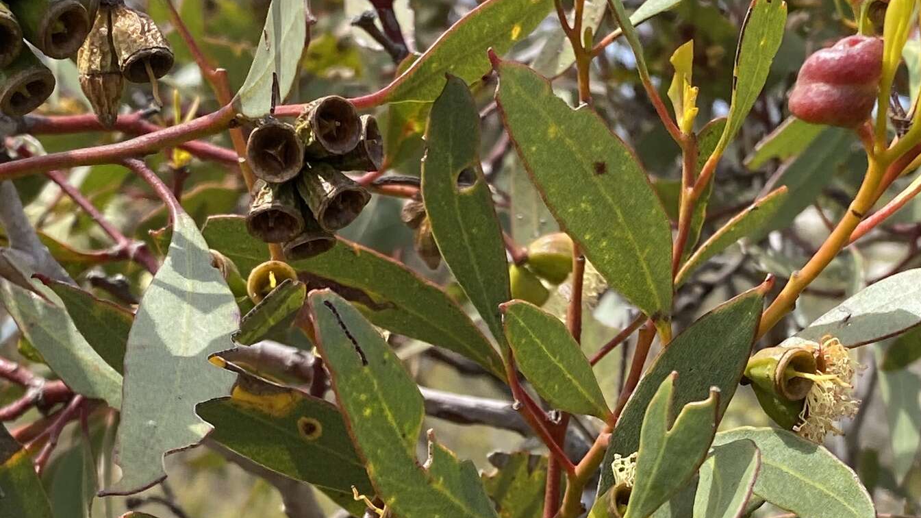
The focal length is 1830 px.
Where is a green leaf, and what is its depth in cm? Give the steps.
Position in the image: (172, 359)
Endpoints: (139, 490), (200, 236)
Size in pixels = √((200 - 139)² + (490 - 236)²) = 261 px
Actual size ≈ 4.3 cm
Depth = focal length × actual size / size in pixels = 1830 × 4.3 / 261 = 30.1 cm
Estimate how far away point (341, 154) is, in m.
0.301
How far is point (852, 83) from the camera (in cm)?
28.1
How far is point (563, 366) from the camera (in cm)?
29.4
